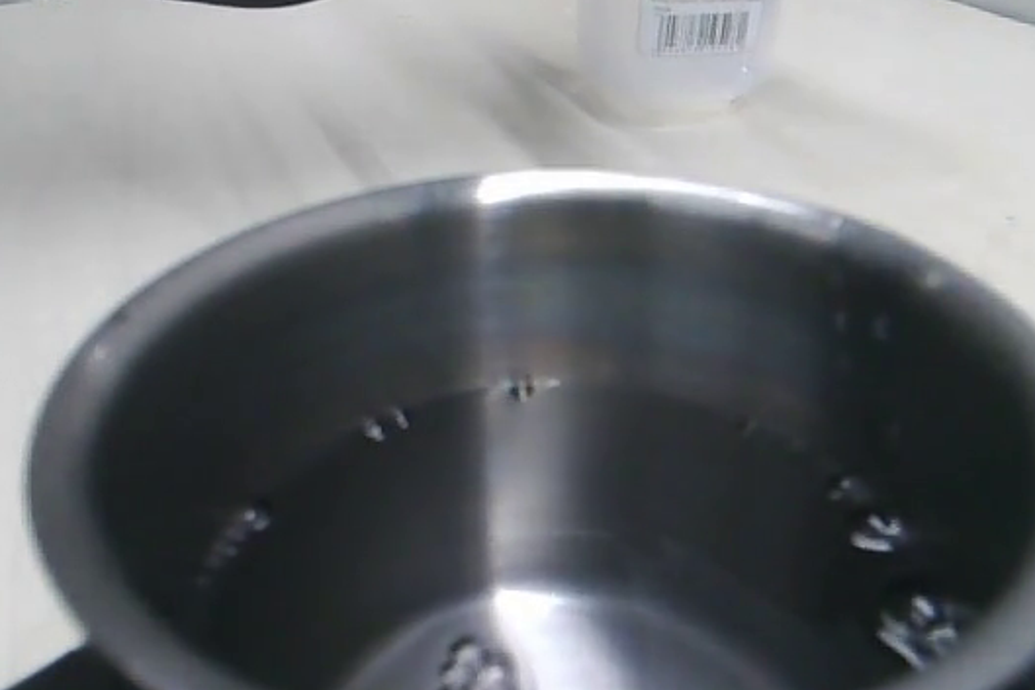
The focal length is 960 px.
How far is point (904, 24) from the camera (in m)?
0.43
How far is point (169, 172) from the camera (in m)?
0.31
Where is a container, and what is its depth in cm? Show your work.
Position in the image: (677, 14)
Opposite edges: (578, 26), (771, 26)
Size in pixels = 771 - 578 = 193 px
Actual size: about 6.8 cm
Depth = focal length * actual size / size in pixels = 960 * 6.8 / 193 = 33.8 cm
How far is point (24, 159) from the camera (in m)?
0.32
